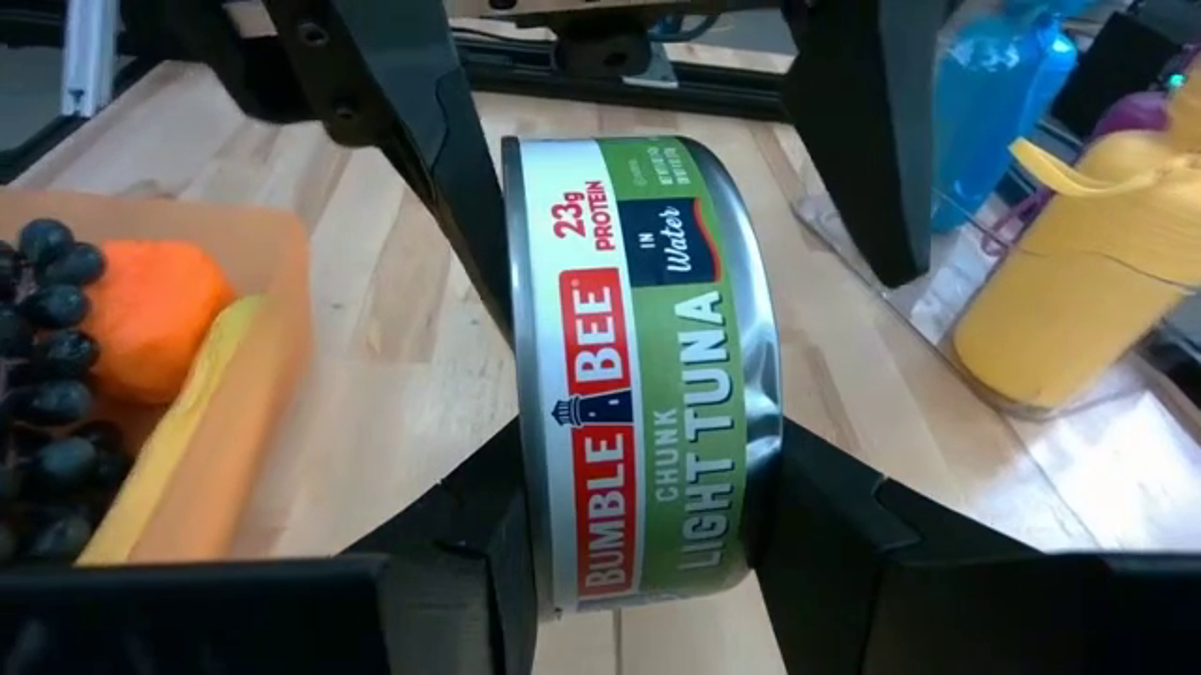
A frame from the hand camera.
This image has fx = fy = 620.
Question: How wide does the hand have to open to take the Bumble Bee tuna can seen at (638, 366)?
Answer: Around 1.4 in.

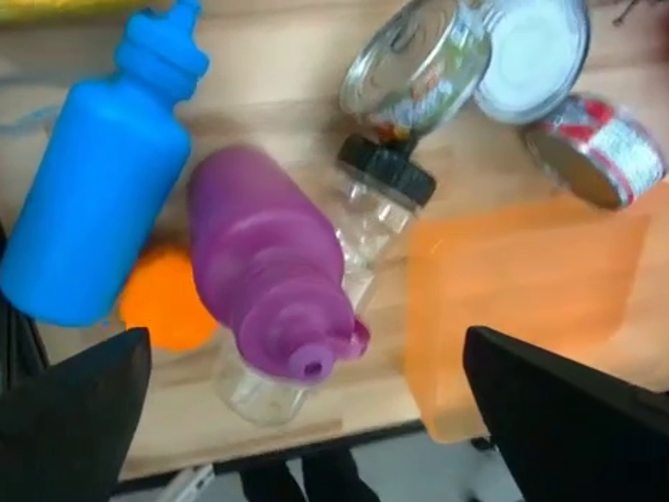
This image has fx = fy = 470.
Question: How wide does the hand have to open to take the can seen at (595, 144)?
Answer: Around 3.1 in.

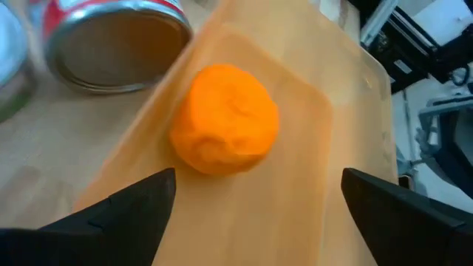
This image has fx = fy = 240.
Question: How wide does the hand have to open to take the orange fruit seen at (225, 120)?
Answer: Around 2.4 in.

